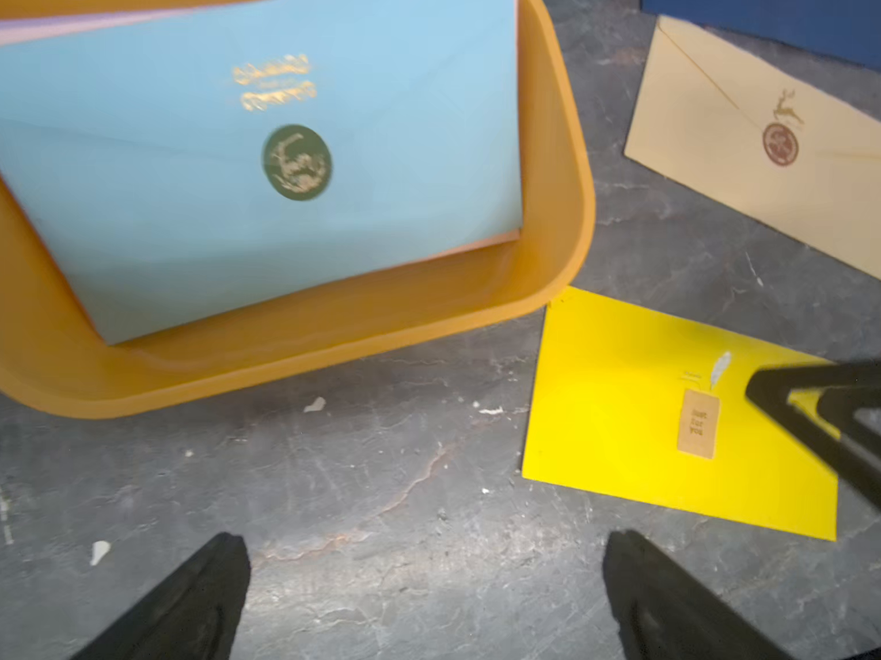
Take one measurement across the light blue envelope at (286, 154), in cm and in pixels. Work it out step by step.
Actual span ≈ 21.6 cm
Edges: (18, 200), (517, 115)
Span in the image = √((517 - 18)² + (200 - 115)²) = 506 px
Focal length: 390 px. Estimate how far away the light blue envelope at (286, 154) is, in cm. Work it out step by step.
Distance from the camera = focal length · actual span / span in the image = 390 · 21.6 / 506 = 16.6 cm
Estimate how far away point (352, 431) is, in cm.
20.8
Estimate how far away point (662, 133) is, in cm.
25.7
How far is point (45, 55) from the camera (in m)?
0.138
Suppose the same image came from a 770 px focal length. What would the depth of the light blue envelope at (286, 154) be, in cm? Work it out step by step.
Distance from the camera = focal length · actual span / span in the image = 770 · 21.6 / 506 = 32.9 cm
